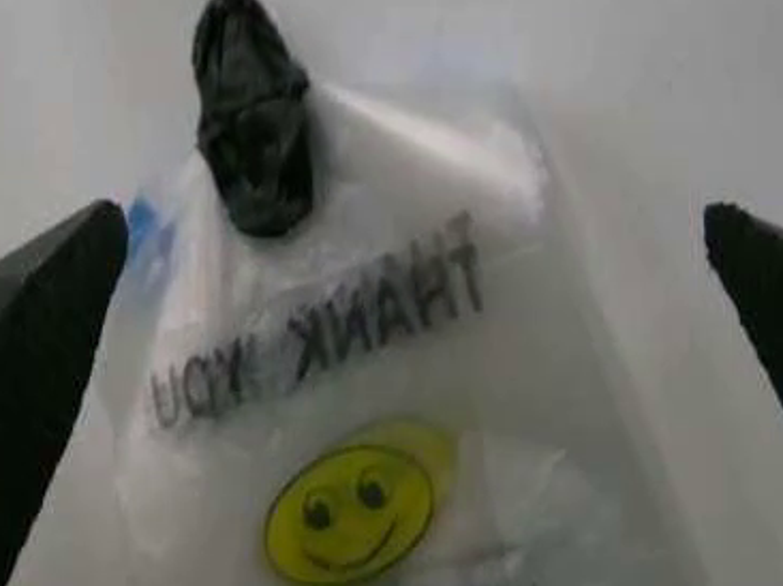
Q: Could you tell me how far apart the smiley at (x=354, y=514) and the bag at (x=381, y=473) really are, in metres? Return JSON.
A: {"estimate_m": 0.03}
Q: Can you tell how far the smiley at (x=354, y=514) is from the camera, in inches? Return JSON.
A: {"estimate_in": 17}
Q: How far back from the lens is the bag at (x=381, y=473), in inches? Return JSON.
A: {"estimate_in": 17}
